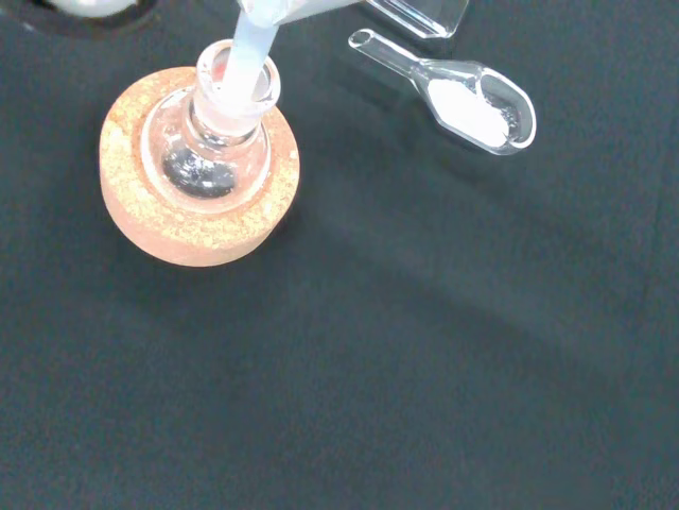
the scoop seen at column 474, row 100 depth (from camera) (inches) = 13.3
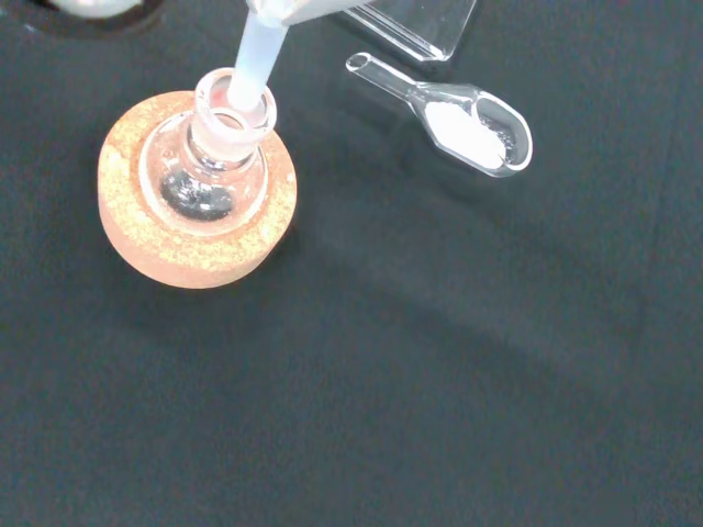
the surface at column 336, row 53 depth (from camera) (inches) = 13.7
